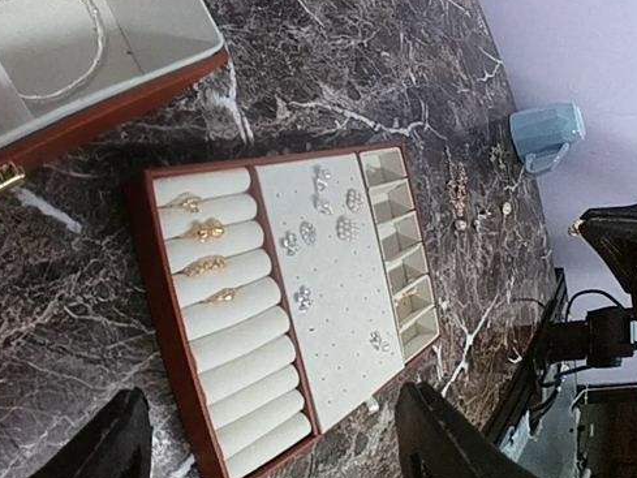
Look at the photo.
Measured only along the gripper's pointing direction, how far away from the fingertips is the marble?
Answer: Roughly 49mm
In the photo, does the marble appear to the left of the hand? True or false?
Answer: True
